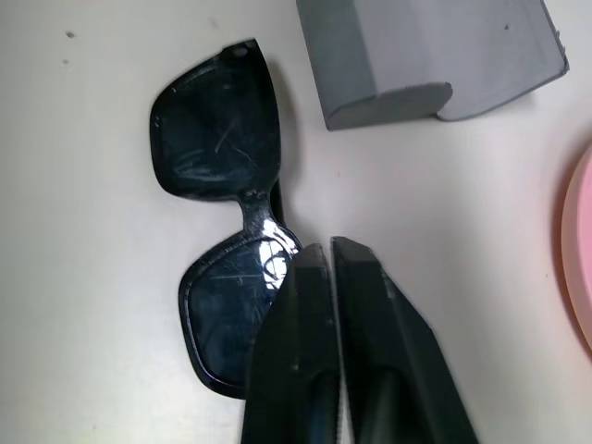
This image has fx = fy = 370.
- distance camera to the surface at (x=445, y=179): 170 mm.
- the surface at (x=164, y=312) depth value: 137 mm.
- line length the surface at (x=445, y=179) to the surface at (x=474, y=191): 17 mm.
